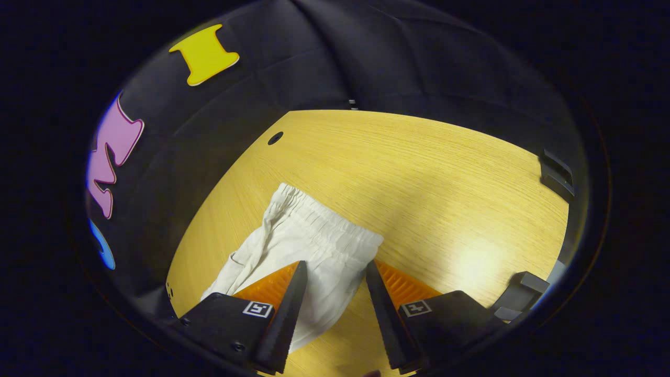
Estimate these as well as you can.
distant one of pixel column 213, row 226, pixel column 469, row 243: pixel column 213, row 226
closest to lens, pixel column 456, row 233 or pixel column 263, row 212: pixel column 456, row 233
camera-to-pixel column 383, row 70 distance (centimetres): 48.1
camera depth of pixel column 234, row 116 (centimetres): 43.3
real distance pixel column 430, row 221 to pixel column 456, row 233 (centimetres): 3.4
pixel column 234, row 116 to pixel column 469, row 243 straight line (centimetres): 66.4
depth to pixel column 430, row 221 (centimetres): 15.6
